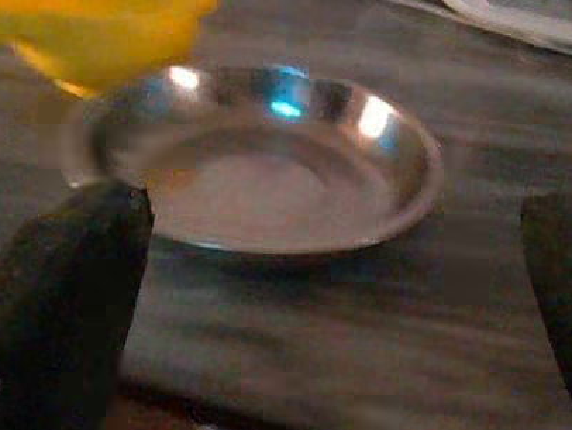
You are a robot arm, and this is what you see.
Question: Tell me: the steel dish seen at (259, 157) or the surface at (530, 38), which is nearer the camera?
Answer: The steel dish seen at (259, 157).

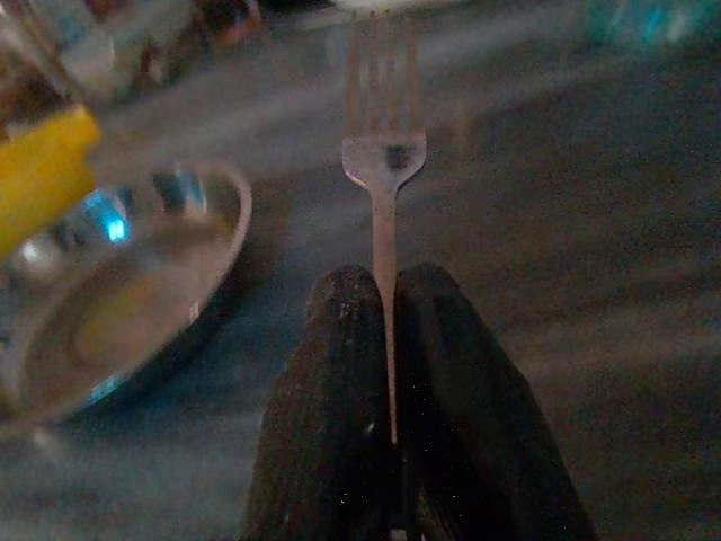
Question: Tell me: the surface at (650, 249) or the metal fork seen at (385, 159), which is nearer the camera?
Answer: The metal fork seen at (385, 159).

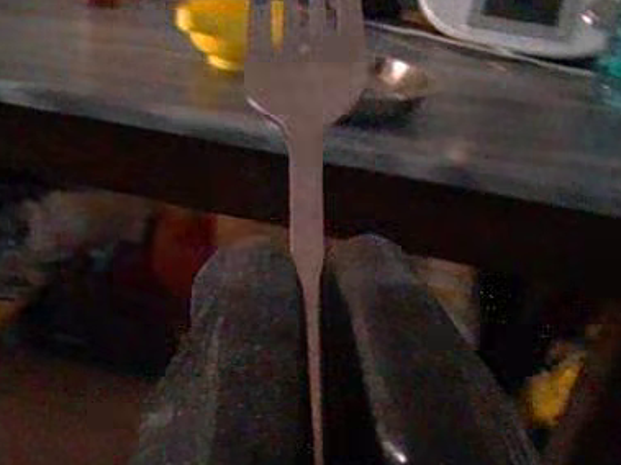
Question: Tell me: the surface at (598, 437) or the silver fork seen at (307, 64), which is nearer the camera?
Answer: The silver fork seen at (307, 64).

